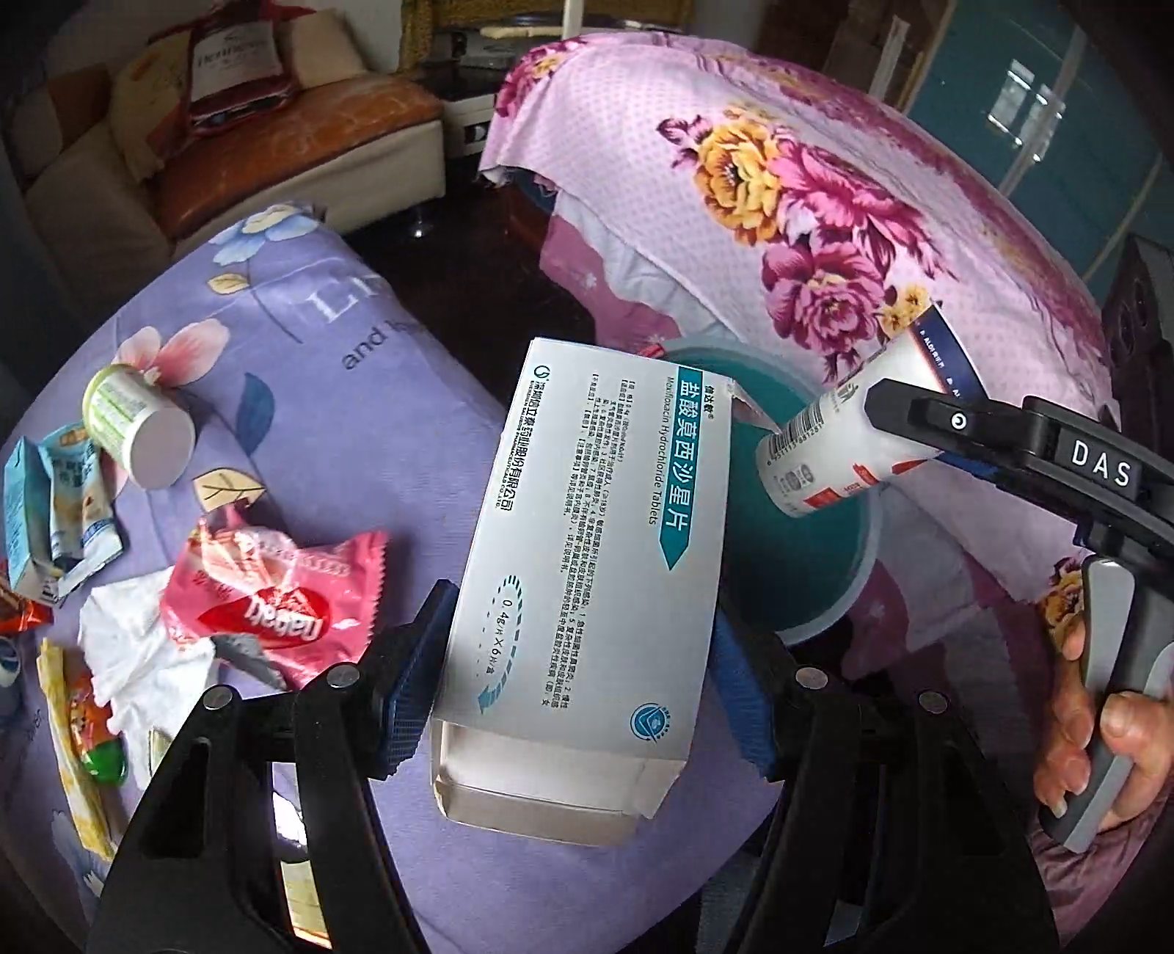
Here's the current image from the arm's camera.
Which sits in front relative to the camera, the purple flowered desk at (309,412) or the yogurt cup? the yogurt cup
For a two-finger grasp, how wide is the white medicine box? approx. 6.0 centimetres
Let me check the distance from the purple flowered desk to the pink floral cover at (844,221). approx. 43.1 centimetres
Distance of the teal bin at (837,573) relative to the yogurt cup at (852,448)? approx. 17.9 centimetres
Which is the more distant of the white medicine box and the teal bin? the teal bin
What's the spatial distance between the pink snack wrapper at (272,602) and the white medicine box at (588,588)? approx. 13.8 centimetres
The pink snack wrapper or the pink floral cover, farther from camera? the pink floral cover
